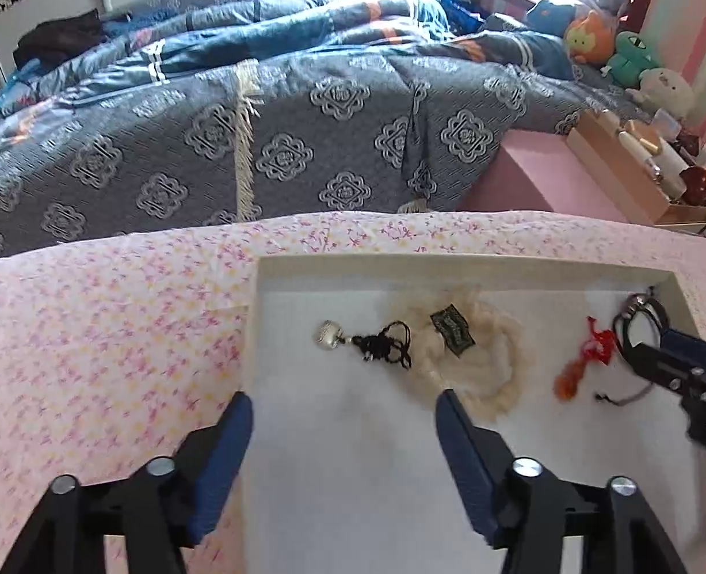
Prompt: Need depth of pixel <627, 322> from the camera. Answer in centimeters.
Response: 20.6

Prompt: Do you think pixel <419, 570> or pixel <523, 141> is closer to the camera?
Response: pixel <419, 570>

Prompt: Next, the distance between pixel <419, 570> and pixel <627, 322>. Answer in centimeters.
Response: 21.9

